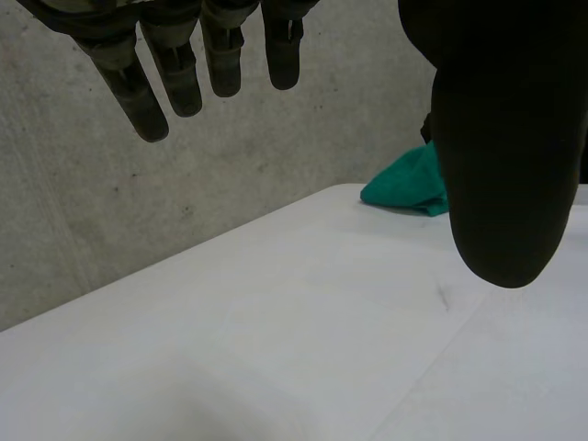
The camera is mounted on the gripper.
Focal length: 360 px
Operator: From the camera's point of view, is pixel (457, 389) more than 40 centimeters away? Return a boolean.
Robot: false
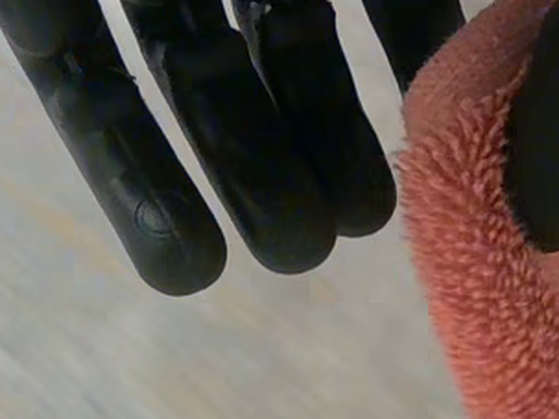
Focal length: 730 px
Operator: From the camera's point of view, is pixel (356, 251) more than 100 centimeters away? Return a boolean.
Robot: false
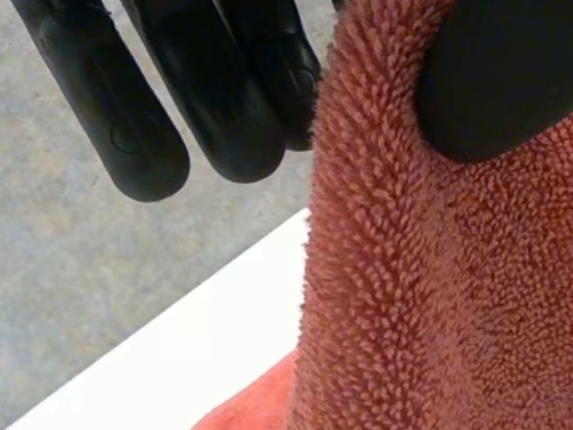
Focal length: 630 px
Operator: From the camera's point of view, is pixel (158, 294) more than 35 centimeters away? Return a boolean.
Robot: true
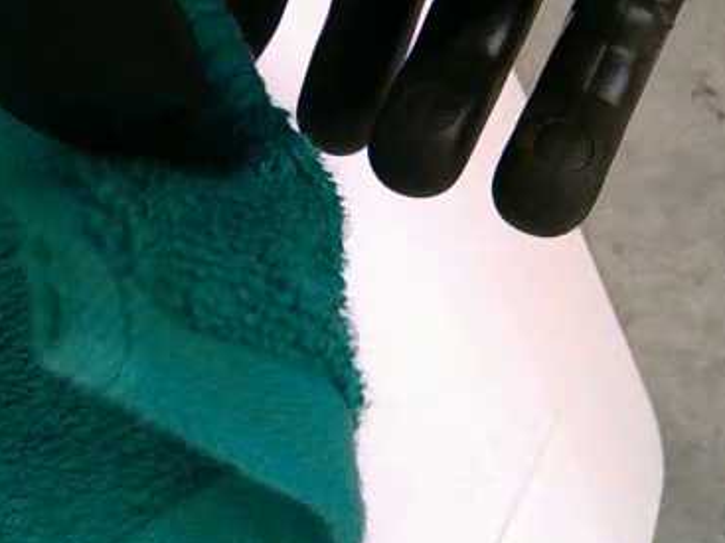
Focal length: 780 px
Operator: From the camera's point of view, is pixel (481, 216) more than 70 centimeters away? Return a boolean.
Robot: false
